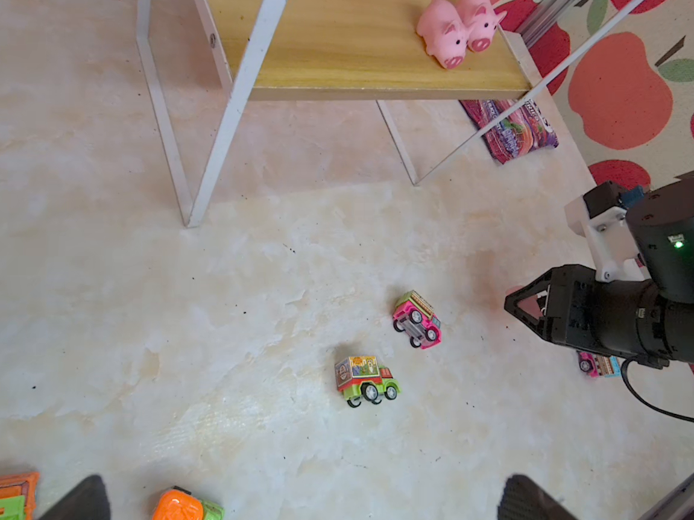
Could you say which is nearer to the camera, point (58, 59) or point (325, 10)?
point (325, 10)

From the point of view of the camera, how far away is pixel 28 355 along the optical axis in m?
0.26

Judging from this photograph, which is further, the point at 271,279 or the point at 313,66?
the point at 271,279

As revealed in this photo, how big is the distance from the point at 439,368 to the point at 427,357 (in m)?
0.02

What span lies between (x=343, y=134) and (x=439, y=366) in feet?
0.88

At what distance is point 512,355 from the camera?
1.593 ft

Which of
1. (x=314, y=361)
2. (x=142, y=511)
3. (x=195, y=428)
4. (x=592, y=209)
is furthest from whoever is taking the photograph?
(x=592, y=209)

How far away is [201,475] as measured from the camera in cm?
28.7

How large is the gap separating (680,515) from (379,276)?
0.45 m

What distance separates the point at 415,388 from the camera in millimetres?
404

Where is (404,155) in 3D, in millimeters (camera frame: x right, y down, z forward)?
(70, -124, 523)

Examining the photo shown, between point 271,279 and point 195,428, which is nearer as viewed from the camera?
point 195,428

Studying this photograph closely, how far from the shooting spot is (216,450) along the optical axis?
0.976 feet

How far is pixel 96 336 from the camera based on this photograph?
0.28 meters

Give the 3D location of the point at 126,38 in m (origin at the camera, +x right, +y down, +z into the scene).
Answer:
(-0.224, -0.210, 0.390)

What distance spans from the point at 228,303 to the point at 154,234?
84 mm

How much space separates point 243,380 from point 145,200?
0.17 m

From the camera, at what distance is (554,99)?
0.83 m

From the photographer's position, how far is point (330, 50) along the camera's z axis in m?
0.28

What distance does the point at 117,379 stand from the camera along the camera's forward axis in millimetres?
282

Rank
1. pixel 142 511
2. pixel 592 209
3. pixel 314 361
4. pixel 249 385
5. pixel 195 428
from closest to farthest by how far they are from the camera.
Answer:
pixel 142 511 → pixel 195 428 → pixel 249 385 → pixel 314 361 → pixel 592 209

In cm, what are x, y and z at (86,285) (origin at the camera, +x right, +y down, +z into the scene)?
(-20.1, 1.9, 29.3)

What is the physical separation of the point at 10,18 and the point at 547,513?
49.5 centimetres
